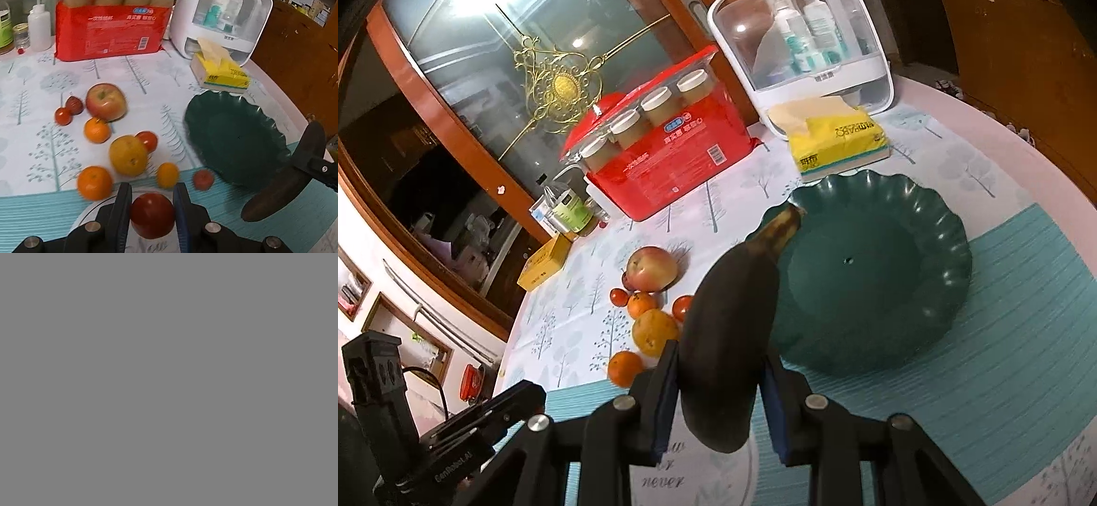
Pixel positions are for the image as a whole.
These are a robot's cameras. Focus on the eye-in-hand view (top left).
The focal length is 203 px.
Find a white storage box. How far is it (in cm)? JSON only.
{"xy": [221, 13], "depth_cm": 49.4}
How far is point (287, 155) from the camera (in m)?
0.35
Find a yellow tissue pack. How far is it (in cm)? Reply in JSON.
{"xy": [220, 73], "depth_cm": 43.9}
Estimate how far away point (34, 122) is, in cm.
31.0
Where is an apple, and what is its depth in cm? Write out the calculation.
Location: (105, 101)
Edge pixels: (86, 108), (125, 97)
Apparent size = √((125 − 86)² + (108 − 97)²) = 41 px
Actual size ≈ 6.4 cm
Depth = focal length × actual size / apparent size = 203 × 6.4 / 41 = 31.7 cm
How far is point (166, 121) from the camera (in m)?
0.37
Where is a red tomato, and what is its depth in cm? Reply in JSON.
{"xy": [153, 219], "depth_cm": 10.4}
